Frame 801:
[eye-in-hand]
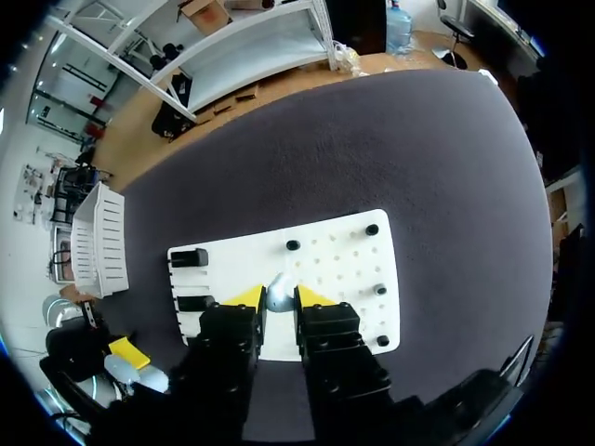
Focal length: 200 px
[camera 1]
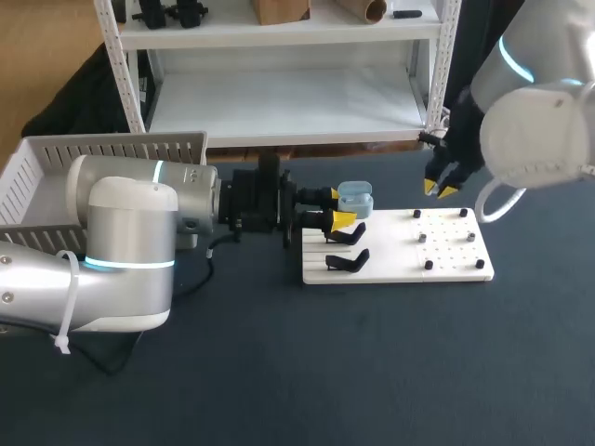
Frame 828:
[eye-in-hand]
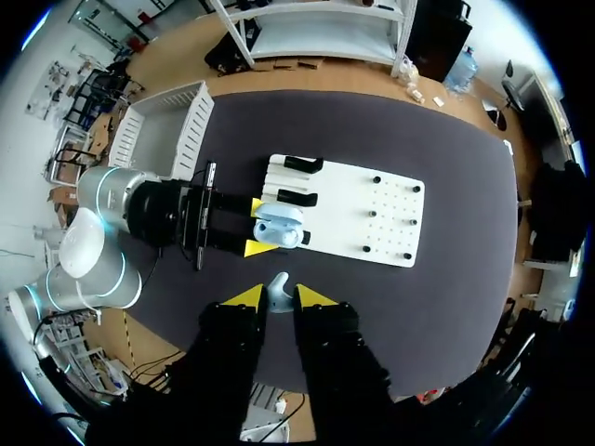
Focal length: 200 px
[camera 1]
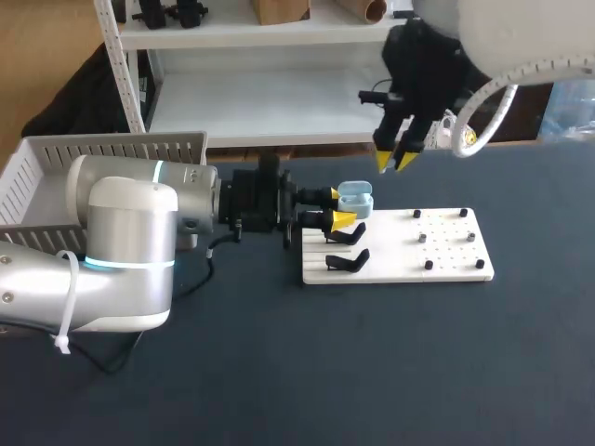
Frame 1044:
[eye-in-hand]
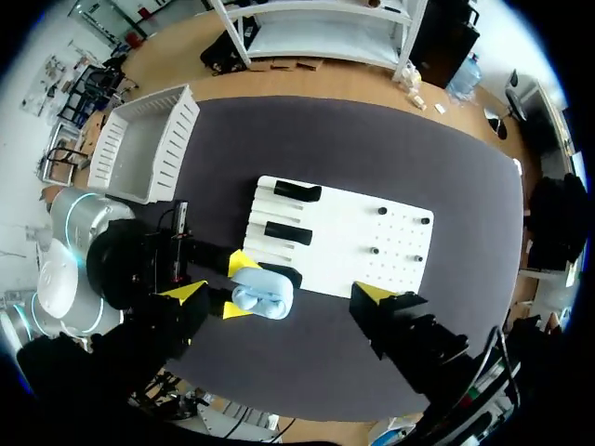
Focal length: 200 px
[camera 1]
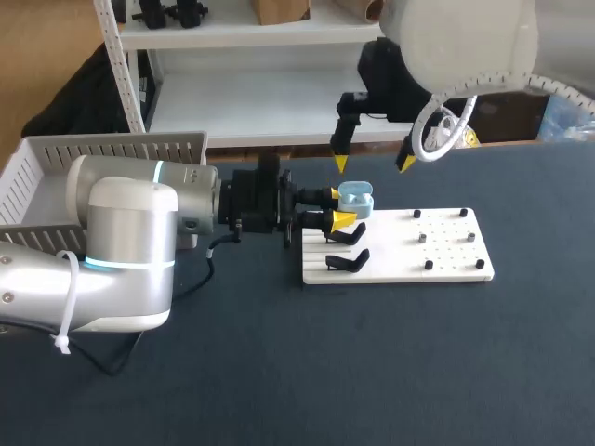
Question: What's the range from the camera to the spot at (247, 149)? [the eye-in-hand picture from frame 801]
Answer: 24.9 cm.

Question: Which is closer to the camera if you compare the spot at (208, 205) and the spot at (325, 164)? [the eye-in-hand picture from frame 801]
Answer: The spot at (325, 164).

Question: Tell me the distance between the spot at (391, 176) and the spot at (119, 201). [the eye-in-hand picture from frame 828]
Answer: 42.8 cm.

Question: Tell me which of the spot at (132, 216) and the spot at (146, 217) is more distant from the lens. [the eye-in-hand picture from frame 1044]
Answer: The spot at (146, 217).

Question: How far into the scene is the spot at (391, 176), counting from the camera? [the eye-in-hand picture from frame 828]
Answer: 31.3 cm.

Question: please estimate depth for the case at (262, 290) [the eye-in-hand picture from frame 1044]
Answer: 14.5 cm.

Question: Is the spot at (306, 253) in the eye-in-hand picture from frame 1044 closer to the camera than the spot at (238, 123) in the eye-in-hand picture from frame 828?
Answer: Yep.

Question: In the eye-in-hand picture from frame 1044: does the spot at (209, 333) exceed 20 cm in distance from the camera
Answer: Yep.

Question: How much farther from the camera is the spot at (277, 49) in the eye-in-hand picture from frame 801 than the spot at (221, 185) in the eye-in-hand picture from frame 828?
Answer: 67.5 cm.

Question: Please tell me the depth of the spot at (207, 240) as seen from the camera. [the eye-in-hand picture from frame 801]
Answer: 24.8 cm.

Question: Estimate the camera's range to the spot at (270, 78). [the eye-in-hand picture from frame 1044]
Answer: 117.5 cm.

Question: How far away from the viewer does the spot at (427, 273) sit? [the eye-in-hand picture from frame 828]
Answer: 28.8 cm.

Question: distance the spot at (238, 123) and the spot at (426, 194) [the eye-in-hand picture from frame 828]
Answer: 41.6 cm.

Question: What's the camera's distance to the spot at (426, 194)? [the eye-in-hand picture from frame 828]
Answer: 30.1 cm.

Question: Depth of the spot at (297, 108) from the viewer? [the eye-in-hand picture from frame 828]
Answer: 36.8 cm.

